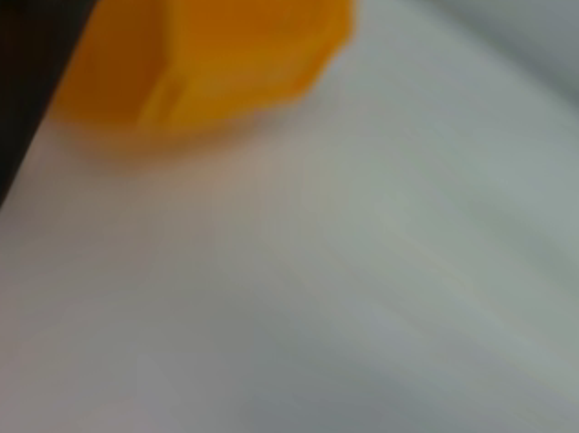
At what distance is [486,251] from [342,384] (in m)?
0.206

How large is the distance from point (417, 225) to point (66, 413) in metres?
0.295

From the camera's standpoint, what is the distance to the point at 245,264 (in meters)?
0.496

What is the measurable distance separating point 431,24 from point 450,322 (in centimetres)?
36.6

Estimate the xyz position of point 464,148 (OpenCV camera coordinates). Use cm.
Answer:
(12.1, -4.7, 76.0)

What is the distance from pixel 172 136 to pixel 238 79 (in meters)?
0.060

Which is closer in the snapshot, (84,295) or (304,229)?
(84,295)

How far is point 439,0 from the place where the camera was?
0.838m

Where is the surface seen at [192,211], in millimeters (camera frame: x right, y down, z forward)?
(-44, -3, 513)

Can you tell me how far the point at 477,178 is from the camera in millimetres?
722

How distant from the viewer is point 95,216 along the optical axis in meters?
0.472

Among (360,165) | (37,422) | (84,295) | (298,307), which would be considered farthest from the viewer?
(360,165)

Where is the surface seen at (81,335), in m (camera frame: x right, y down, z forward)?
(-0.074, 0.042, 0.403)

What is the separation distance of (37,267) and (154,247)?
0.061m

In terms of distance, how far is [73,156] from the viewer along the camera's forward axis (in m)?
0.505

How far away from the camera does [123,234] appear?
1.542ft

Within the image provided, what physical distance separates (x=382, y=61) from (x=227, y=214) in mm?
350

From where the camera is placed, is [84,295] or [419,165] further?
[419,165]

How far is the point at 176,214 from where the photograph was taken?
50.4 cm

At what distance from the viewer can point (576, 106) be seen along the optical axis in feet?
2.723

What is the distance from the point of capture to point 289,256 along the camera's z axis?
20.50 inches

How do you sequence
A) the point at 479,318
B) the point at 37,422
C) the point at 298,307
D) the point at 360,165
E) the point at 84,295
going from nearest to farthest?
the point at 37,422 → the point at 84,295 → the point at 298,307 → the point at 479,318 → the point at 360,165
